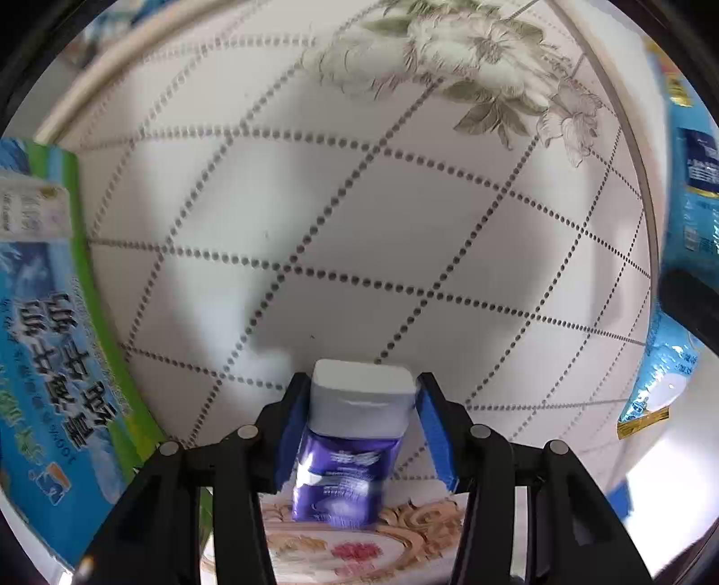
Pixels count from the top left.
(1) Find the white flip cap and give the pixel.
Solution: <355, 432>
